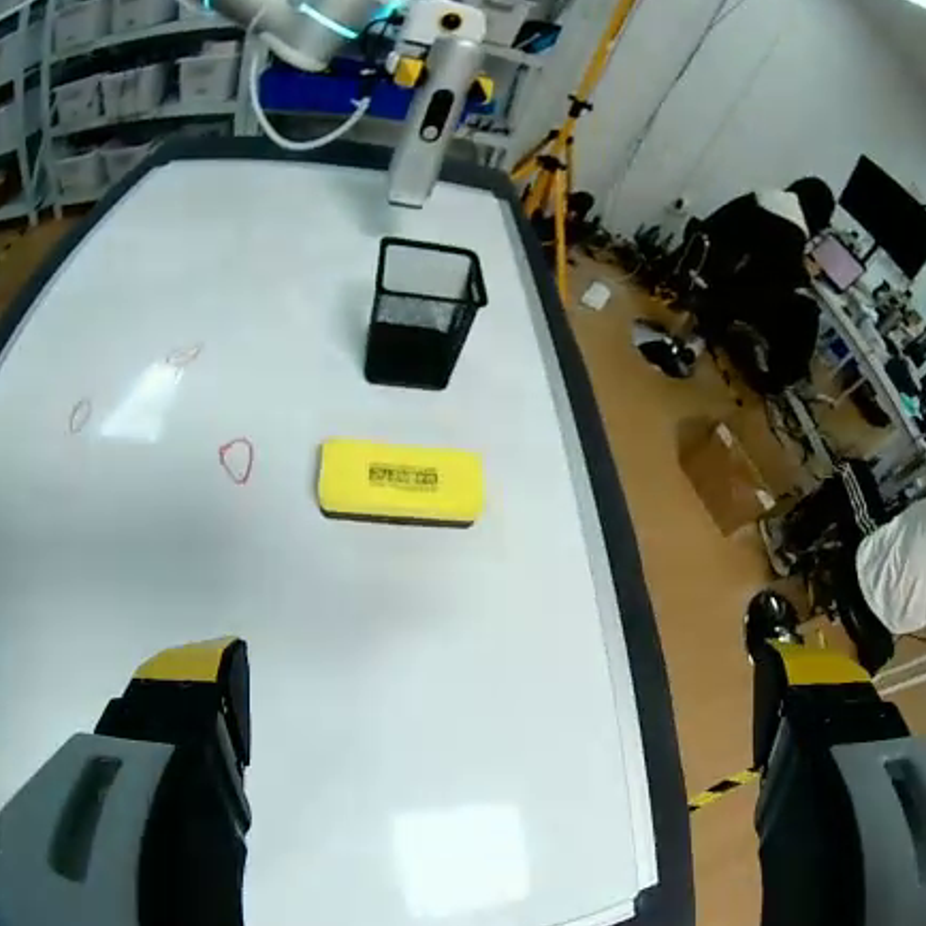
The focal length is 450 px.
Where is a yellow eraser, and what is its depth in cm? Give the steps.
Pixel: (374, 481)
Opposite edges: (318, 476), (482, 489)
Size in the image = √((482 - 318)² + (489 - 476)²) = 165 px
Actual size ≈ 10.9 cm
Depth = focal length × actual size / size in the image = 450 × 10.9 / 165 = 29.7 cm
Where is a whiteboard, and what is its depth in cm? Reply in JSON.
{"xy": [444, 786], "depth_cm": 21.1}
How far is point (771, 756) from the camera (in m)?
0.060
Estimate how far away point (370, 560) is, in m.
0.276
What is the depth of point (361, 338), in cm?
37.8
